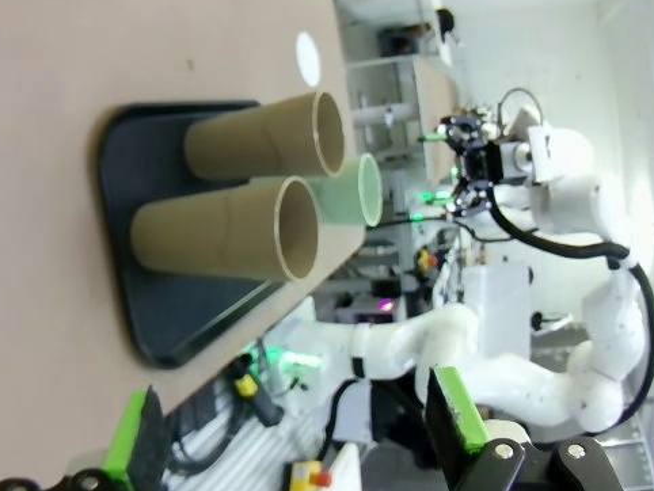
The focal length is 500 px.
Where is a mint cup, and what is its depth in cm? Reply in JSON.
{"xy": [349, 197], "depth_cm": 55.5}
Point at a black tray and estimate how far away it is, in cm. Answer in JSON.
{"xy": [177, 312], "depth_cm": 50.2}
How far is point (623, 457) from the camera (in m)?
3.063
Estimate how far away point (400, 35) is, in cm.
418.6
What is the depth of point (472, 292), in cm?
236.3
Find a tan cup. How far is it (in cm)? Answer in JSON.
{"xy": [250, 231], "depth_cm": 37.2}
